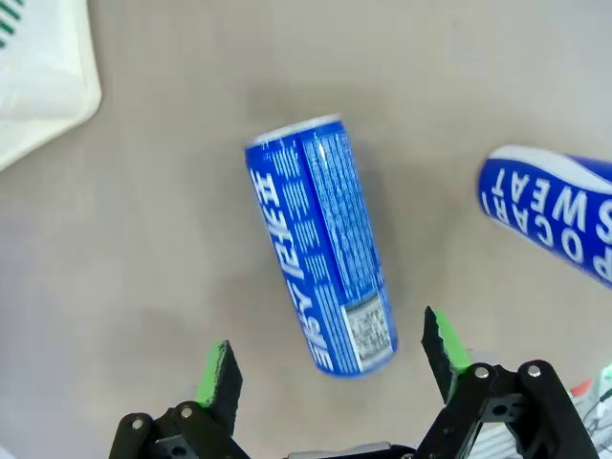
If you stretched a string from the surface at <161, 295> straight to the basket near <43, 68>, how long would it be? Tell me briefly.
Approximately 16.2cm.
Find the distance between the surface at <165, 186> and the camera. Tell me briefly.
Estimated at 19.8cm.
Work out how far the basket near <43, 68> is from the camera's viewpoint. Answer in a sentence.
That's 13.4cm.
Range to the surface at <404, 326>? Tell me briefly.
Roughly 22.7cm from the viewpoint.
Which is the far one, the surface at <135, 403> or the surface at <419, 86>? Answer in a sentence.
The farther one is the surface at <135, 403>.
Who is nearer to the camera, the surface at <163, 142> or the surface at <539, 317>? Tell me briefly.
Looks like the surface at <163, 142>.
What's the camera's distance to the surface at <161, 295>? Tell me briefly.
Close to 21.6cm.
